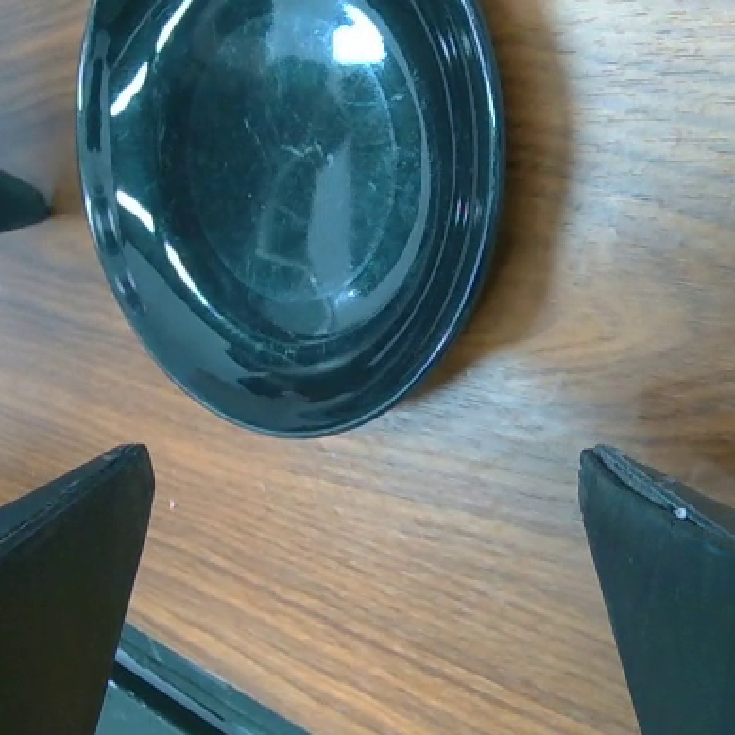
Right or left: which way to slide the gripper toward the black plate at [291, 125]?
Left.
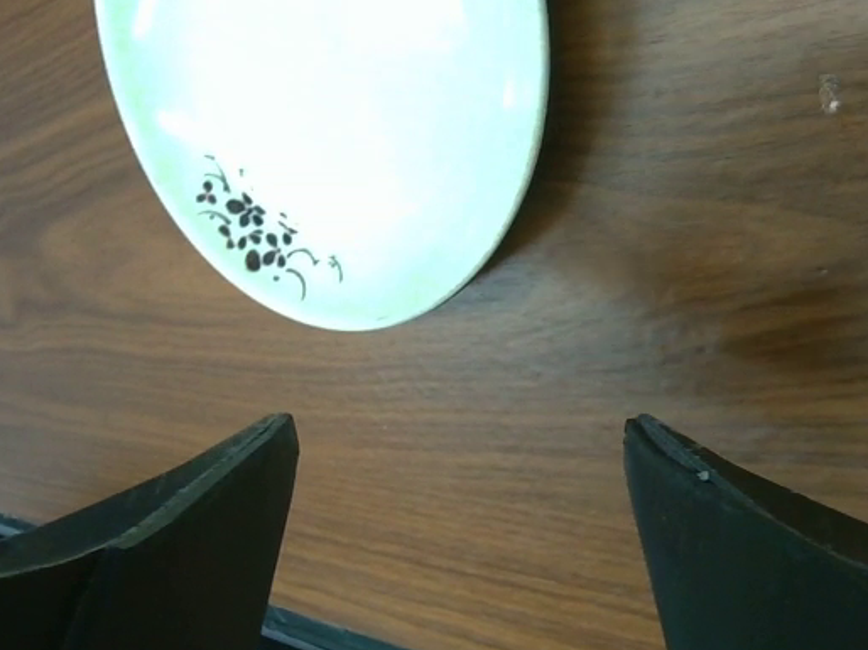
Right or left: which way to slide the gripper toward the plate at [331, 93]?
Left.
